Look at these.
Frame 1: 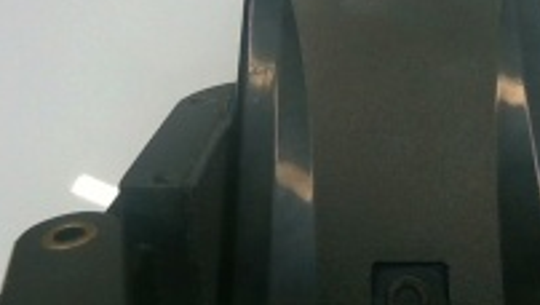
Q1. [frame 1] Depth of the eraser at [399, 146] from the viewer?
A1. Maybe 3.1 in.

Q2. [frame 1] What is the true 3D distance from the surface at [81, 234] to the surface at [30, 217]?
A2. approx 5.7 in

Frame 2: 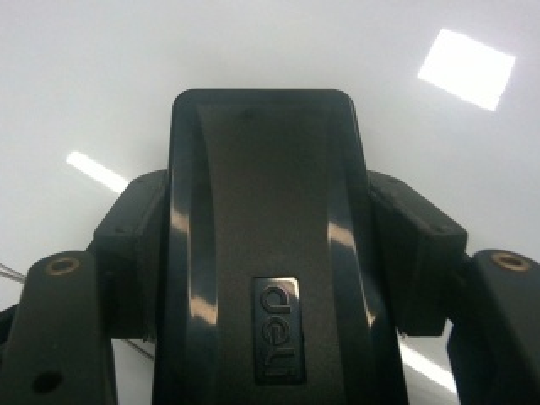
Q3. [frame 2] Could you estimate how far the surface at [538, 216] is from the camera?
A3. Close to 6.0 in.

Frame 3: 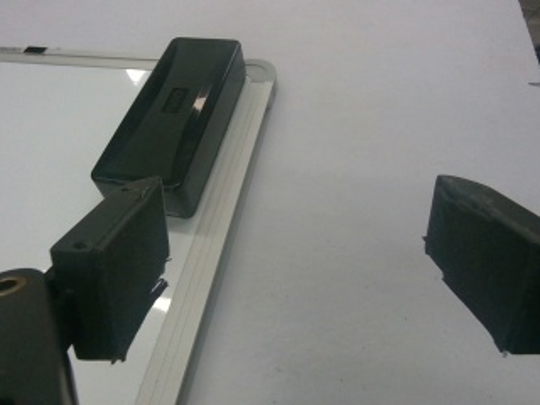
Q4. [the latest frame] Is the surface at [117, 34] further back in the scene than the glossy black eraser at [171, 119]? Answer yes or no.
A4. yes

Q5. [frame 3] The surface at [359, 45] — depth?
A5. Its depth is about 11.7 in.

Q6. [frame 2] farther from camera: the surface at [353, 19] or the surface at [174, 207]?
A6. The surface at [353, 19] is further.

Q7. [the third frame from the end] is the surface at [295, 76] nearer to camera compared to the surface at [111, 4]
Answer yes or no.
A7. yes

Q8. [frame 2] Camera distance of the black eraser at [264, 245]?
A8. Around 3.1 in.

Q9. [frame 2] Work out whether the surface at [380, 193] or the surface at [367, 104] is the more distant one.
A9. I'd go with the surface at [367, 104].

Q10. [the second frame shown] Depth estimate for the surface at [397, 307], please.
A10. It's roughly 3.2 in from the lens.

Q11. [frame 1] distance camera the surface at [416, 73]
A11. Looks like 3.3 in.

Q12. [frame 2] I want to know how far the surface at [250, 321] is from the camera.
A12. The depth is 2.9 in.

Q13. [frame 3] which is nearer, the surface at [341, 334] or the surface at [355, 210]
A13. Pretty sure it's the surface at [341, 334].

